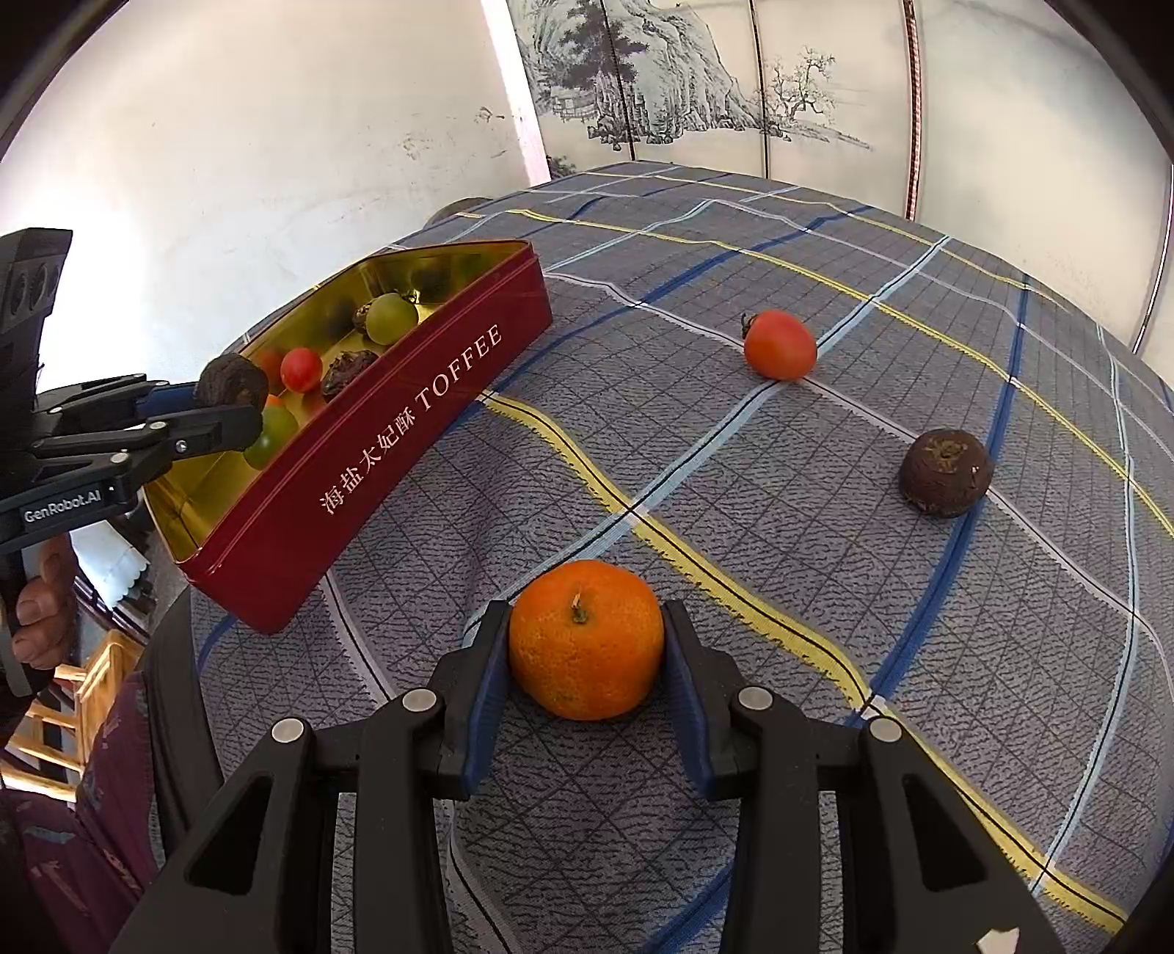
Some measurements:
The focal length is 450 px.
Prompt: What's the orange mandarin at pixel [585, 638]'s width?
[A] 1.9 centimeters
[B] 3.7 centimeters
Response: [B]

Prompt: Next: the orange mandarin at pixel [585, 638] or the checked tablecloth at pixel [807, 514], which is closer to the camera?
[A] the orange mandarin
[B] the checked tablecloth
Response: [A]

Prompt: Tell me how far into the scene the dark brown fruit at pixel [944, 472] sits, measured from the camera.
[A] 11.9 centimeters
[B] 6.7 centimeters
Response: [A]

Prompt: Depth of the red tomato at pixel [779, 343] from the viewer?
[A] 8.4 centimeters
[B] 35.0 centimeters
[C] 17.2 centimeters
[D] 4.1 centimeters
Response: [C]

